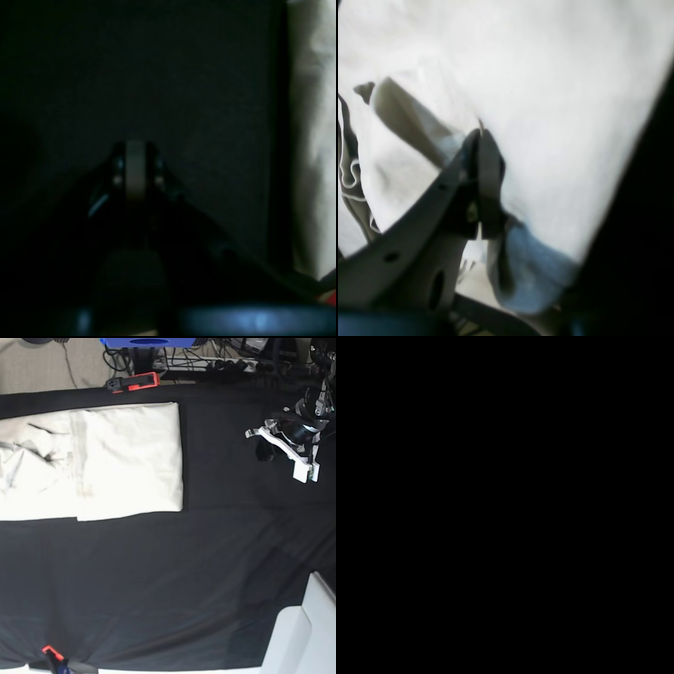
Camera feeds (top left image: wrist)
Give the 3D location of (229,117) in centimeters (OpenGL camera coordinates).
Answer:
(4.4, 3.7, -19.3)

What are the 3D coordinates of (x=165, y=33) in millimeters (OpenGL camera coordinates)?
(-2, 88, -168)

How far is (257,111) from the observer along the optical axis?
0.670ft

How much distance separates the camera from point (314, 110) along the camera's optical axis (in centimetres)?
20.9

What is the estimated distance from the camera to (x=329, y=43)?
8.44 inches

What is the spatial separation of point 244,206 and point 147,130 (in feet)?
0.314

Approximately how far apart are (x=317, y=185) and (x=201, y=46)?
0.134 meters

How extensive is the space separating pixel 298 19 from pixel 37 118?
0.703ft

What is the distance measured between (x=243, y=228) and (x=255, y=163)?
0.166 feet

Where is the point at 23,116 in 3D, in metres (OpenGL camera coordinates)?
(-0.081, 0.029, -0.132)

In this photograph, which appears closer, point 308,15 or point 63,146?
point 63,146

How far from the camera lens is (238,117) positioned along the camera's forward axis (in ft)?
0.645

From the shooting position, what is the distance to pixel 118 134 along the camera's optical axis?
156 mm

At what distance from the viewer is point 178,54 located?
173 mm

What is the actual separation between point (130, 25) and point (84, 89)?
1.99 inches

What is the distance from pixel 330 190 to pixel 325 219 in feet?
0.071

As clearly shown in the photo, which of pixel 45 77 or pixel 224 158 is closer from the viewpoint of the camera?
pixel 45 77

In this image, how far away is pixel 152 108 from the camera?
0.544ft

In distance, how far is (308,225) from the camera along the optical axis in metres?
0.207

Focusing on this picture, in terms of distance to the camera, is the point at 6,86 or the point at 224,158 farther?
the point at 224,158

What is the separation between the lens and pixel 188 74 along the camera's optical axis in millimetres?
177
